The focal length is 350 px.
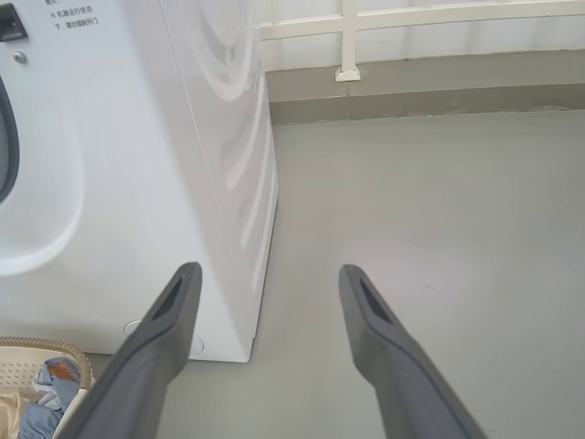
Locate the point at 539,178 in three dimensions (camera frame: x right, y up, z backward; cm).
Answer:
(48.4, 8.1, -71.2)

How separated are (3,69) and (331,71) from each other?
3.106 feet

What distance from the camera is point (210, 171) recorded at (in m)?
0.320

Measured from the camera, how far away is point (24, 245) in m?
0.333

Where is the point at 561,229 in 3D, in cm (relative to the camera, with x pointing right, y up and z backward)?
(45.6, -1.6, -61.8)

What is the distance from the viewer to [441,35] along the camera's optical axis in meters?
1.013

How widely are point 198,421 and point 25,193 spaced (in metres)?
0.344

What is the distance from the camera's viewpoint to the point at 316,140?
2.939ft

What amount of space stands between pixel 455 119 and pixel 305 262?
576 millimetres

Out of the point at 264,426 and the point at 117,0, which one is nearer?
the point at 117,0

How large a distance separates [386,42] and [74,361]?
3.567 feet

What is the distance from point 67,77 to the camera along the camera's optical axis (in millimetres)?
205

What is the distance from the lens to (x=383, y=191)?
0.729 meters

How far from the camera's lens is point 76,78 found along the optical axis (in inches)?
8.06

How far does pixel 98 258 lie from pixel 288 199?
45.6 cm

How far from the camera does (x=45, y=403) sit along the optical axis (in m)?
0.335

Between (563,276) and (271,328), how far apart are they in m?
0.448

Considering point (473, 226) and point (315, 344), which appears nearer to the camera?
point (315, 344)

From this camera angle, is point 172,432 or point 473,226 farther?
point 473,226

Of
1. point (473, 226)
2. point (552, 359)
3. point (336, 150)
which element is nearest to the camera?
point (552, 359)

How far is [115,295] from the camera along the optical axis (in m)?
0.369

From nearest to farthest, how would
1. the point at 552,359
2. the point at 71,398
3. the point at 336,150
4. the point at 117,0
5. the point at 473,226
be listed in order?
the point at 117,0 → the point at 71,398 → the point at 552,359 → the point at 473,226 → the point at 336,150

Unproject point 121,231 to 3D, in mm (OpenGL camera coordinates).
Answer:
(-153, -11, -298)
